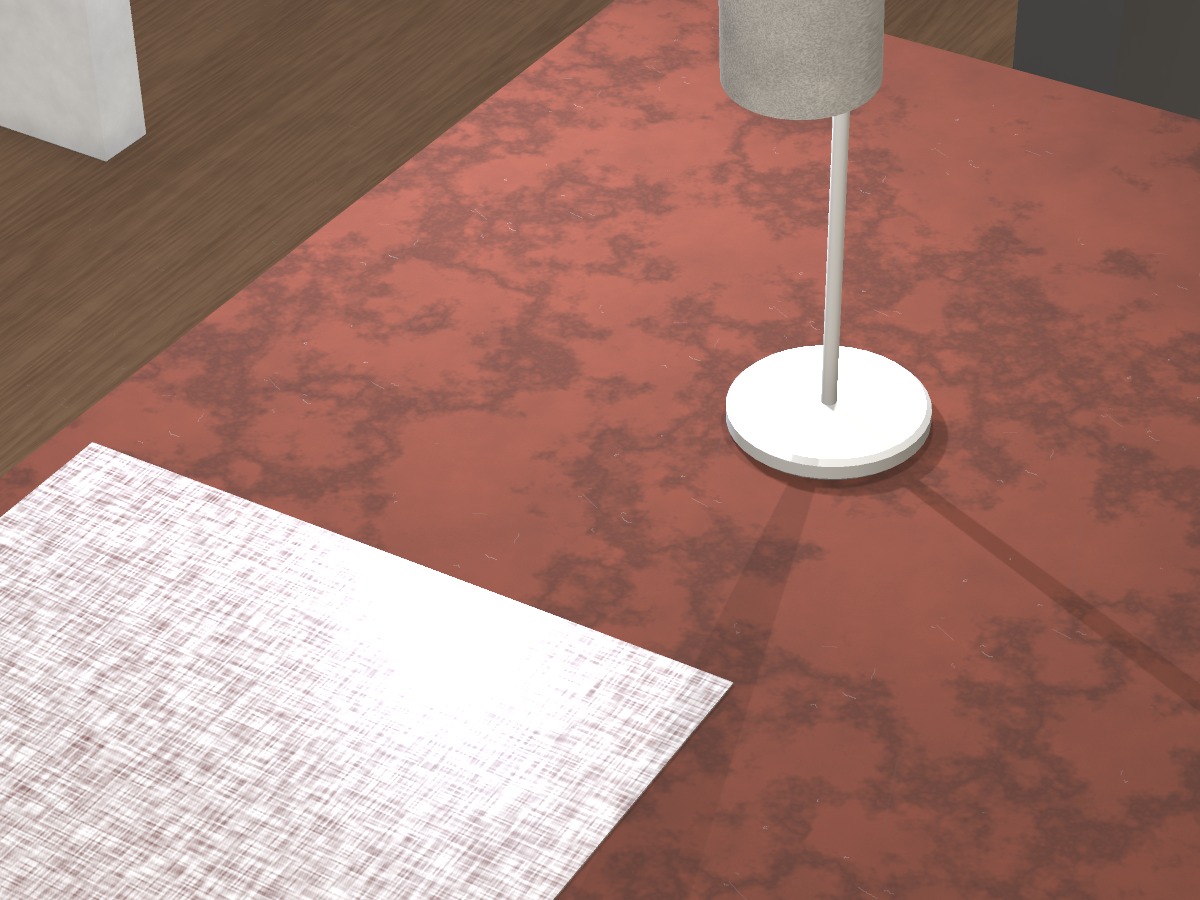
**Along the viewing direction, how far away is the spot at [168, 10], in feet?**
11.2

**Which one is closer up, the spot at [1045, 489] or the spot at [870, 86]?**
spot at [870, 86]

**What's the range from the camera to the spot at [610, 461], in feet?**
5.1

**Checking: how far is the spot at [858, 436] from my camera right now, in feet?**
5.1

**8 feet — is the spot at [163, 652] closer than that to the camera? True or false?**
True.

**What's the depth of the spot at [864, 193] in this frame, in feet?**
5.8

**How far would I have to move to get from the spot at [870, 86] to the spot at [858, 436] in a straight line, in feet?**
1.2

